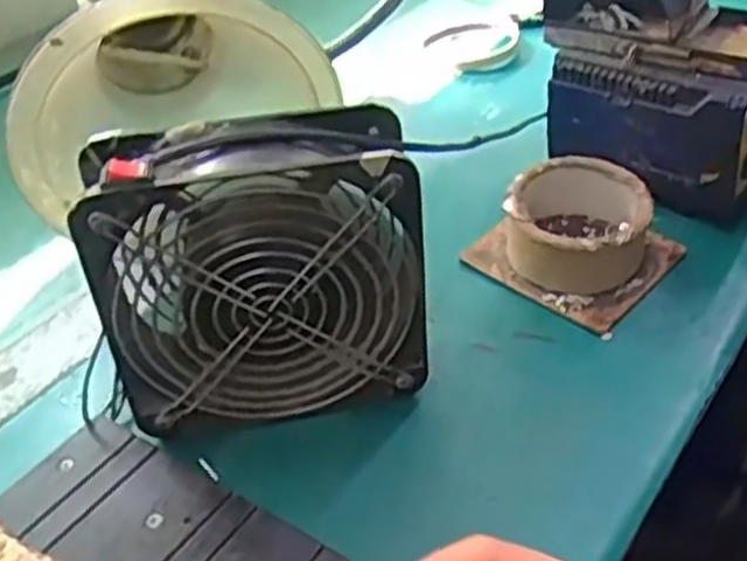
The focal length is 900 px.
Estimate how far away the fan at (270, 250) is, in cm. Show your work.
Edge pixels: (71, 239), (422, 239)
True size ≈ 17.0 cm
Size in the image = 422 - 71 = 351 px
Depth = focal length · true size / size in the image = 900 · 17.0 / 351 = 43.6 cm
